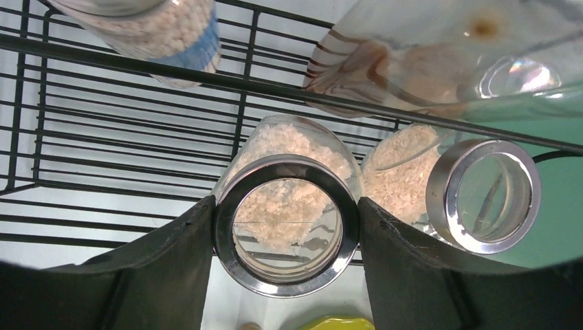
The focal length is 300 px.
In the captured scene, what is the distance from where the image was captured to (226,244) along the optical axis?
133mm

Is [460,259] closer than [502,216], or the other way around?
[460,259]

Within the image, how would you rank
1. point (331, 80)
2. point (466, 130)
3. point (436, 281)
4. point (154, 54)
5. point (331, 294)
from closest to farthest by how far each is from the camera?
1. point (436, 281)
2. point (154, 54)
3. point (466, 130)
4. point (331, 80)
5. point (331, 294)

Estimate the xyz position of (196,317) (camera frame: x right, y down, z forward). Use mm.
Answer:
(-37, 58, 112)

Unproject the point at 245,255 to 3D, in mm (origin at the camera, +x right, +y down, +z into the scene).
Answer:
(-23, 43, 140)

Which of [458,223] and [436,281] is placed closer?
[436,281]

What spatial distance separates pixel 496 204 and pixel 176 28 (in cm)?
19.8

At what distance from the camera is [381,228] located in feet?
0.364

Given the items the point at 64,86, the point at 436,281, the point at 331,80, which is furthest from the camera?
the point at 64,86

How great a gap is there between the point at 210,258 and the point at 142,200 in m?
0.280

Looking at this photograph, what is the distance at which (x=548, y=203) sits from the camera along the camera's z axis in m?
0.241

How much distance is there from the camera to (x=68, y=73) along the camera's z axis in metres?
0.330

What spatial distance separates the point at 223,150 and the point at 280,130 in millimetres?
238

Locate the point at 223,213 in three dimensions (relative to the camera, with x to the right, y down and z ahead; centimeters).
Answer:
(-3.1, 2.1, 13.1)

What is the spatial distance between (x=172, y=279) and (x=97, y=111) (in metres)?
0.331

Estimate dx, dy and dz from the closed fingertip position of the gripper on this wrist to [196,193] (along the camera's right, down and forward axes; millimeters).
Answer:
(-121, 17, 226)

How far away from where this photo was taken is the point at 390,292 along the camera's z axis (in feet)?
0.337

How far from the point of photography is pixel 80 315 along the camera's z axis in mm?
56

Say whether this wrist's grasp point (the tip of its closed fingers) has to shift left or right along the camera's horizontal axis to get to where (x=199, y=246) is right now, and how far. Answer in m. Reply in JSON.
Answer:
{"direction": "left", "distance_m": 0.035}

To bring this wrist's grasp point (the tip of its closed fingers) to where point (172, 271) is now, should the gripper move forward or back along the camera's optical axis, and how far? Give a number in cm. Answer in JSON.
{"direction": "back", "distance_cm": 5.9}

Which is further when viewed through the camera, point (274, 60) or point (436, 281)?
point (274, 60)

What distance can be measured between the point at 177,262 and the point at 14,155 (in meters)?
0.324

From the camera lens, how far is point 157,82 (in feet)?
1.150

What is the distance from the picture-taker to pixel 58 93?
1.085ft

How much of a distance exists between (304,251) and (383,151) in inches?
5.35

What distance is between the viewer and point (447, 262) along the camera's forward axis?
2.73 inches

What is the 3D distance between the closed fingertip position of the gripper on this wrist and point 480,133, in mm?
115
